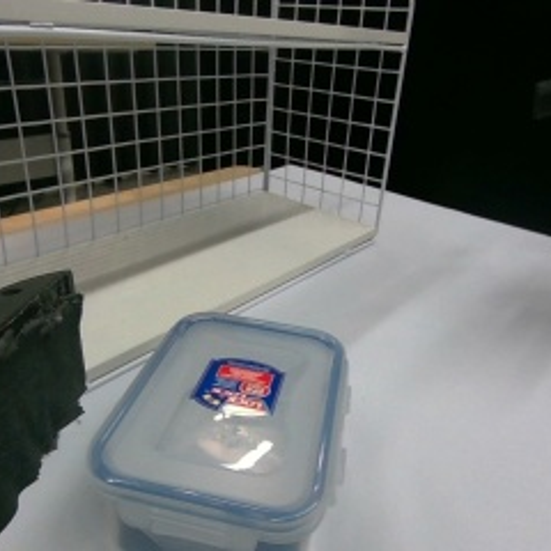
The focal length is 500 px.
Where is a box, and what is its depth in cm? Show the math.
Pixel: (226, 430)
Opposite edges: (97, 431), (340, 431)
Span in the image = 340 - 97 = 243 px
Real span ≈ 9.7 cm
Depth = focal length · real span / span in the image = 500 · 9.7 / 243 = 20.0 cm
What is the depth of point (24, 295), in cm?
7.8
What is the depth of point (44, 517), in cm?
21.2
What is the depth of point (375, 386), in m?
0.310
